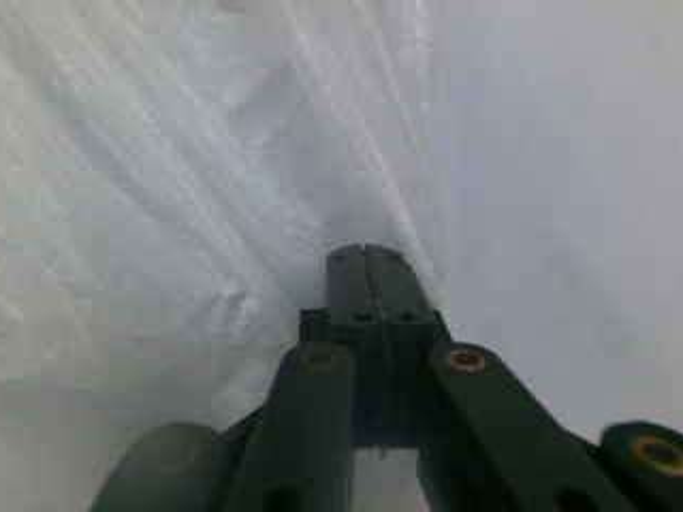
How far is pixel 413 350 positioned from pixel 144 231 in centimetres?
8.9

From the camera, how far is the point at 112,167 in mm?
128

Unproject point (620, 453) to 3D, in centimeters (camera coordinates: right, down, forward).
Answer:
(3.4, 2.4, 5.7)

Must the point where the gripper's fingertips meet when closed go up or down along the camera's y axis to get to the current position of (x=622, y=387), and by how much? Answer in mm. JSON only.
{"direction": "down", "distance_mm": 30}

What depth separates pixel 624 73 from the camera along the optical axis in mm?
153

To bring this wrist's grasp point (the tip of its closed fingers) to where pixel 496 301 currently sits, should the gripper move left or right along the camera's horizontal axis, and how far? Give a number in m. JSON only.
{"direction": "right", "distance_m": 0.039}

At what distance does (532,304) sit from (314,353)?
0.083 meters

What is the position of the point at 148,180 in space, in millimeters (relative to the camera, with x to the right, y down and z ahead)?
(-55, -22, 130)

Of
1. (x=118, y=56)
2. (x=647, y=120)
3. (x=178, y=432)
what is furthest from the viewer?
(x=647, y=120)

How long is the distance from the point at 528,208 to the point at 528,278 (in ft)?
0.067

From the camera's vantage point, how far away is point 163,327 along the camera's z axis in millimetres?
135

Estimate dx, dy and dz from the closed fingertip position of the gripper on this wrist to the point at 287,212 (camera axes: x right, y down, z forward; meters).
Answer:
(-0.020, -0.022, 0.026)

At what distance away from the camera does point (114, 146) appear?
0.127 m

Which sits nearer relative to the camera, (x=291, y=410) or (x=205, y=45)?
(x=291, y=410)

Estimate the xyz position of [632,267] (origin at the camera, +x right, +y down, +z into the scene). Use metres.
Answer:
(0.088, 0.004, 0.144)

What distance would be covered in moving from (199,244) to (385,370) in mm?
76

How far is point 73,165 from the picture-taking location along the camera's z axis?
4.97 inches

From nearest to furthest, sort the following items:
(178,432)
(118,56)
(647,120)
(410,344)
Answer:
(178,432)
(410,344)
(118,56)
(647,120)

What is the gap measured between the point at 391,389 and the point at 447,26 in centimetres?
10.0

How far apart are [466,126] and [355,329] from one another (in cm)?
8.1

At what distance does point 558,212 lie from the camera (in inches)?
5.48

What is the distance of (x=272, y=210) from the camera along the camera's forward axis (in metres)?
0.138

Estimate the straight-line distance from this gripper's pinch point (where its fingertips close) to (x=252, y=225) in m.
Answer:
0.042

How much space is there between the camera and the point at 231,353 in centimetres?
13.9

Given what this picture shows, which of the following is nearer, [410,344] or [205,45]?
[410,344]

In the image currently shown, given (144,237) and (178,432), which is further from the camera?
(144,237)

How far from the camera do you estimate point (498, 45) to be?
14.2cm
